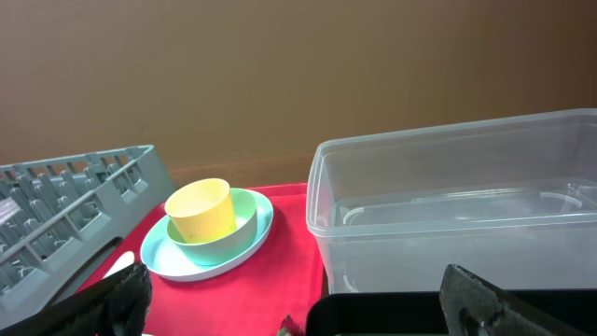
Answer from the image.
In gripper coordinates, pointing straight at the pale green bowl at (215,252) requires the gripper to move down.
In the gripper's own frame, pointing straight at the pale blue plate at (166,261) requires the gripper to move down.
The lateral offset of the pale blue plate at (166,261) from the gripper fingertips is 0.168 m to the left.
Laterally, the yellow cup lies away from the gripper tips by 0.109 m to the left.
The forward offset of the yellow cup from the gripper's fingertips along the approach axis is 0.218 m.
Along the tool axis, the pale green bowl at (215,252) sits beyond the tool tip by 0.202 m.
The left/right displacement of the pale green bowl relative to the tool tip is 0.094 m to the left.
